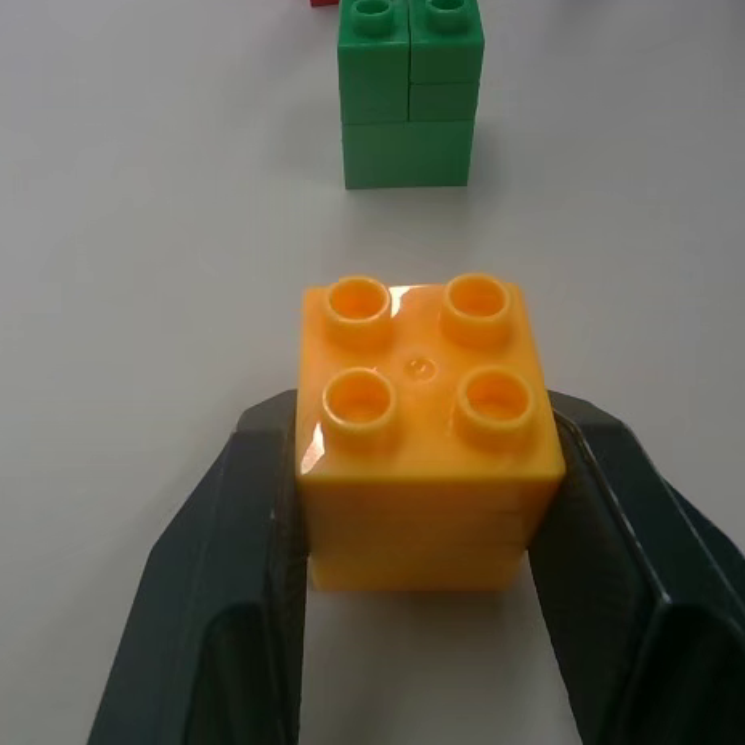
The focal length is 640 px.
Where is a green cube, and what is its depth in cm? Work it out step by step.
Location: (447, 39)
Edge pixels: (410, 28), (480, 28)
Size in pixels = 480 − 410 = 70 px
Actual size ≈ 1.5 cm
Distance = focal length × actual size ÷ size in pixels = 640 × 1.5 ÷ 70 = 13.7 cm
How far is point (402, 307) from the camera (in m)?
0.090
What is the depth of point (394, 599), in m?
0.090
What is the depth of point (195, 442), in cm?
11.6
